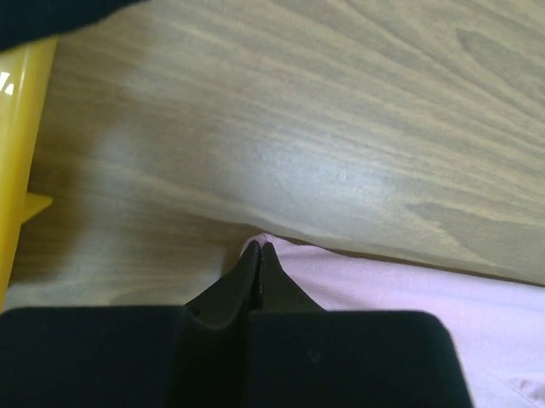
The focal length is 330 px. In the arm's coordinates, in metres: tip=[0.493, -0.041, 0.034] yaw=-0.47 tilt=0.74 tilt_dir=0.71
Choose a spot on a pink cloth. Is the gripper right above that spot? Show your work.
Pink cloth: pixel (492, 318)
Spot straight below the gripper: (251, 240)
Offset right in the picture ≈ 0.170 m
Offset up in the picture ≈ -0.074 m
Picture right, in the arm's axes = (cos(yaw), sin(yaw)) = (cos(-0.47), sin(-0.47)) = (0.892, -0.453)
Picture up, in the arm's axes = (-sin(yaw), cos(yaw)) = (0.453, 0.892)
Move = offset right × picture right + offset up × picture up = 0.170 × (0.892, -0.453) + (-0.074) × (0.453, 0.892) = (0.118, -0.143) m
New position = tip + move = (0.493, -0.041) + (0.118, -0.143) = (0.611, -0.184) m
Length of the move = √(0.118² + (-0.143)²) = 0.185 m
Lined up (within 0.02 m)? 0.185 ≥ 0.02, so no
